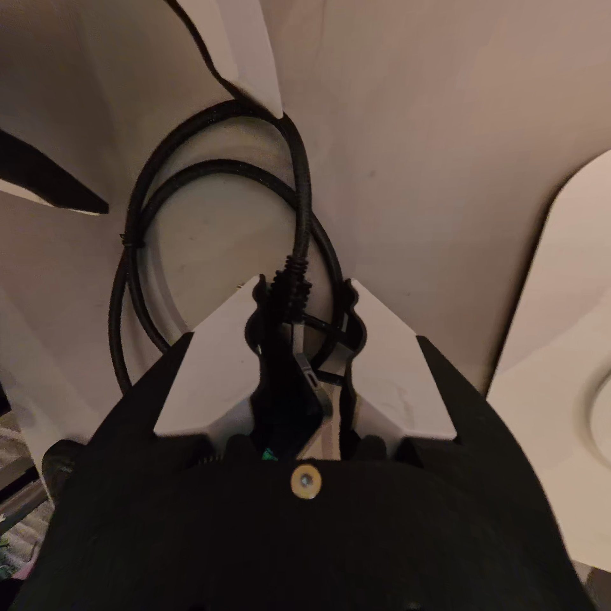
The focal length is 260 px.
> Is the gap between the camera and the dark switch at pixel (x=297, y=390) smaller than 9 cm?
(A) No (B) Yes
(A) No
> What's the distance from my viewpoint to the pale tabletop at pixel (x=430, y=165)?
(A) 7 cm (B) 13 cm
(B) 13 cm
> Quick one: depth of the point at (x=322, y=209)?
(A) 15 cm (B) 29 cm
(A) 15 cm
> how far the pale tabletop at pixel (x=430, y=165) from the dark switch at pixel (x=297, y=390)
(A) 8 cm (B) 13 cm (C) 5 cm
(B) 13 cm
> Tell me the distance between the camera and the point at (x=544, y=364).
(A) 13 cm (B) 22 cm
(A) 13 cm
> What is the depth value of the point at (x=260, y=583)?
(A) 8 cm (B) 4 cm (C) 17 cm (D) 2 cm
(B) 4 cm
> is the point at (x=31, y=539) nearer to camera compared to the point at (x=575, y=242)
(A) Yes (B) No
(B) No
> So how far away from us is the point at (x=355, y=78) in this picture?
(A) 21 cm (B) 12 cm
(B) 12 cm
